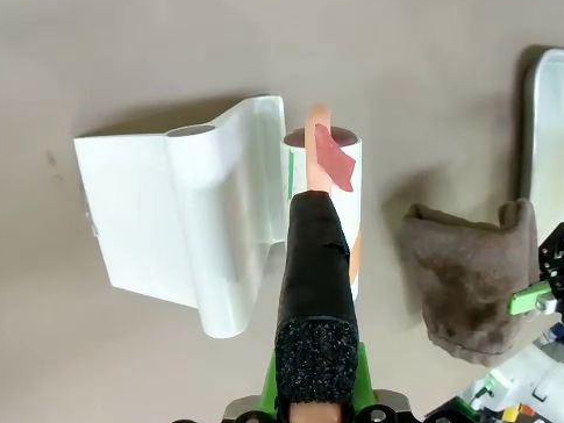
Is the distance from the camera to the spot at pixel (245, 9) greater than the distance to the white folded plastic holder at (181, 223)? yes
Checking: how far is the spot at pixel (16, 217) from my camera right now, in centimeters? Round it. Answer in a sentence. The spot at pixel (16, 217) sits 23 centimeters from the camera.
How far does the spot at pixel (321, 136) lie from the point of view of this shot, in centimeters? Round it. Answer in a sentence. The spot at pixel (321, 136) is at a depth of 16 centimeters.
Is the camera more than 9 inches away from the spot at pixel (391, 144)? yes
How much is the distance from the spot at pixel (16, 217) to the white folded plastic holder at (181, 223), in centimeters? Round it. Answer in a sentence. The spot at pixel (16, 217) and the white folded plastic holder at (181, 223) sit about 12 centimeters from each other.
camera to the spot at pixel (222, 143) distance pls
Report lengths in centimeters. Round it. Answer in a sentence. The range from the camera to the spot at pixel (222, 143) is 18 centimeters.
